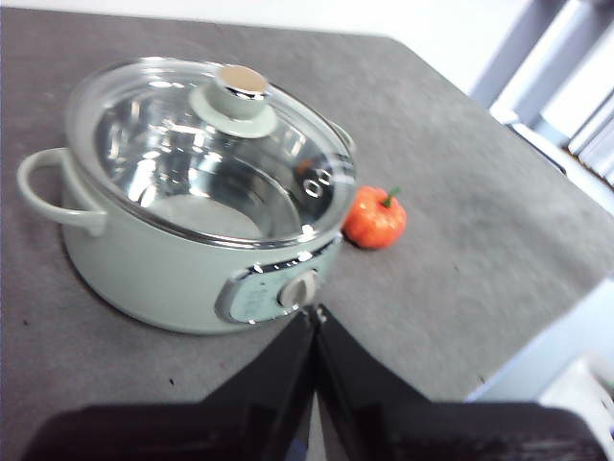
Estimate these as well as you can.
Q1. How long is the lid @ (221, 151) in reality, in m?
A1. 0.239 meters

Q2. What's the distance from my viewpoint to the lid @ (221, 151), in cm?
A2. 46.9 centimeters

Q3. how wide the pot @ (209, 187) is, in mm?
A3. 233 millimeters

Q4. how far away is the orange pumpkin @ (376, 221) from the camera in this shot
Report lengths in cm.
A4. 52.5 centimeters

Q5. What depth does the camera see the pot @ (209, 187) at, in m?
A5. 0.496 meters

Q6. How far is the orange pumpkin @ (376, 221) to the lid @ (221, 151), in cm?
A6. 19.9 centimeters

